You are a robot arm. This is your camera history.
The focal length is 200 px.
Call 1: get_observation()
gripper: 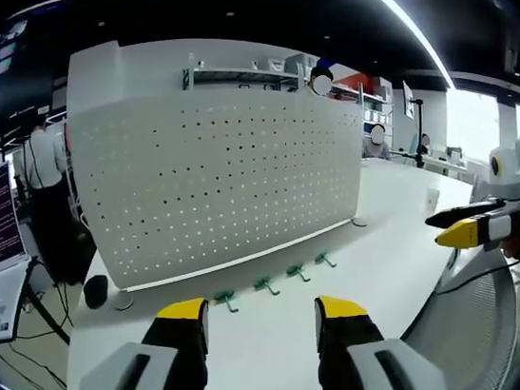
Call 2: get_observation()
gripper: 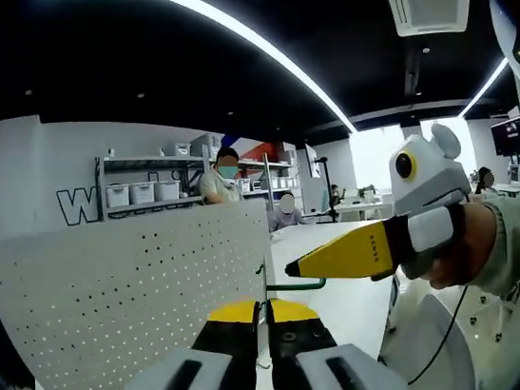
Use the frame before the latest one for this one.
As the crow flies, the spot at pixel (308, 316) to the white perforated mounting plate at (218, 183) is 29.1 cm.
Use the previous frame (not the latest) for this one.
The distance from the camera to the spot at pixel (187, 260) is 38.4 cm.
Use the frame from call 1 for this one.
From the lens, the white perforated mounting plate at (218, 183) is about 37.3 cm away.
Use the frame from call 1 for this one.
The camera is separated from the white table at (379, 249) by 44.8 cm.
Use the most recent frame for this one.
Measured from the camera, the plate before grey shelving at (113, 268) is 25.0 cm away.
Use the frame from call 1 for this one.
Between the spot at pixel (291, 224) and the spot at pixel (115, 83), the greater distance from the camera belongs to the spot at pixel (115, 83).
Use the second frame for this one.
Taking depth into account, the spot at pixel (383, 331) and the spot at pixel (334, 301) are 23.1 cm apart.
